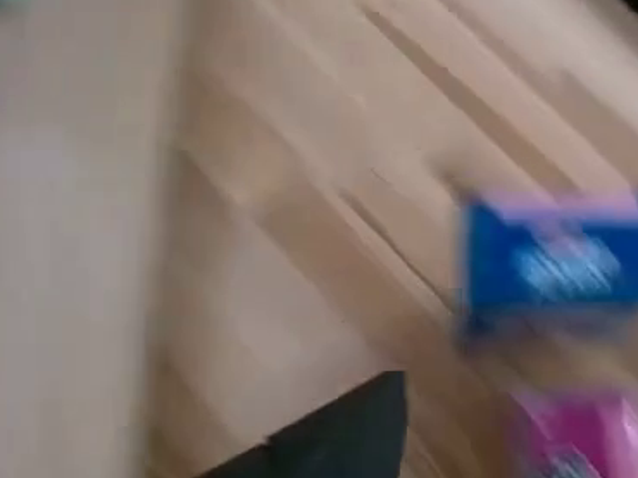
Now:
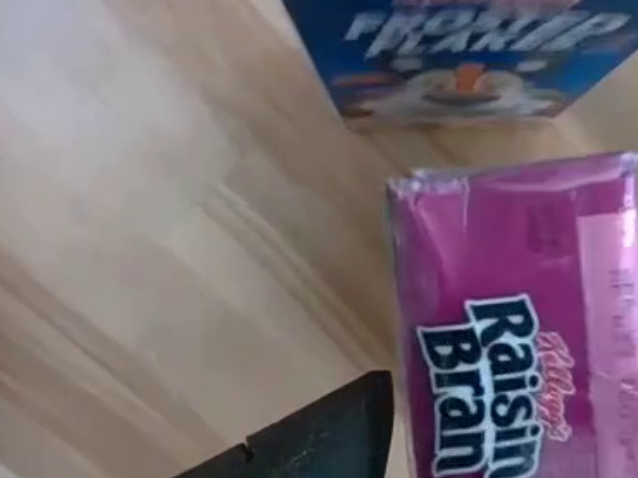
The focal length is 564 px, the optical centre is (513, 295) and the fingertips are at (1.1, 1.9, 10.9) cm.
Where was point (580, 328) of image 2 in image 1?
[611, 472]
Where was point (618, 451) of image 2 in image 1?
out of view
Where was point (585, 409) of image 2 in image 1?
out of view
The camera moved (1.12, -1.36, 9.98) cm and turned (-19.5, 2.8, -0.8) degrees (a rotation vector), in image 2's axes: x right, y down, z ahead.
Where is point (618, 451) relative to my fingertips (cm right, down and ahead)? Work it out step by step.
Match in image 1: out of view, so can't triangulate
Depth ≈ 9.4 cm
Right of the camera = (x − centre x) × depth / focal length = (618 − 513) × 9.4 / 564 = 1.8 cm
Down from the camera = (y − centre y) × depth / focal length = (451 − 295) × 9.4 / 564 = 2.6 cm
From the fingertips = (right, down, depth) − fingertips = (1.8, 2.6, 9.4) − (1.1, 1.9, 10.9) = (0.7, 0.7, -1.5) cm
Is that point where the fingertips would close? yes
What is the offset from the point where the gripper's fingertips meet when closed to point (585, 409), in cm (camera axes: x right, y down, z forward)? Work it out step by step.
Match in image 1: out of view, so can't triangulate
Depth ≈ 9.3 cm
Right of the camera = (x − centre x) × depth / focal length = (585 − 513) × 9.3 / 564 = 1.2 cm
Down from the camera = (y − centre y) × depth / focal length = (409 − 295) × 9.3 / 564 = 1.9 cm
From the fingertips = (right, down, depth) − fingertips = (1.2, 1.9, 9.3) − (1.1, 1.9, 10.9) = (0.1, 0.0, -1.6) cm
Is that point where the fingertips would close? yes
